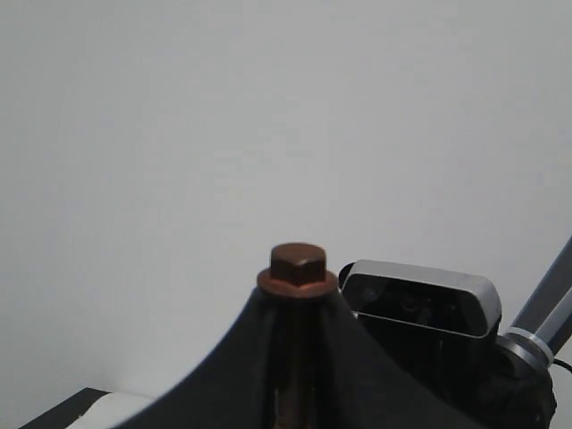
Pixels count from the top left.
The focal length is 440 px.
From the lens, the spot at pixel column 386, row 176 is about 66 cm away.
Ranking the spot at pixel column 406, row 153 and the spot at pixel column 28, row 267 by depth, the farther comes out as the spot at pixel column 28, row 267.
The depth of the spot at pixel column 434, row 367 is 22 cm.
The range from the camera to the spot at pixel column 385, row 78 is 64 cm.
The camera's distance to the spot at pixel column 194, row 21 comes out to 70 cm.
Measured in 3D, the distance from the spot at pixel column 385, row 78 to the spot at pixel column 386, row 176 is 14 cm.
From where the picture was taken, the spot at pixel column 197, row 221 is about 75 cm away.
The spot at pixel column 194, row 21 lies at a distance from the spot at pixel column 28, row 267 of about 53 cm.
